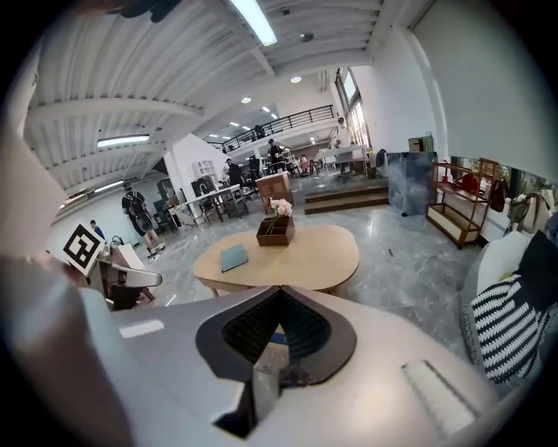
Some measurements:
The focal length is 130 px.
Looking at this photo, is the spot at (x=174, y=154) or the table near (x=289, y=253) farther from where the picture was taken? The spot at (x=174, y=154)
camera-to-spot at (x=283, y=195) minus camera-to-spot at (x=336, y=202) (metres)? 0.38 metres
How much distance separates the camera from the spot at (x=172, y=224) (metres)? 3.90 metres
How much farther than the spot at (x=236, y=277) is the spot at (x=319, y=156) from the camera (metres)? 2.31 metres
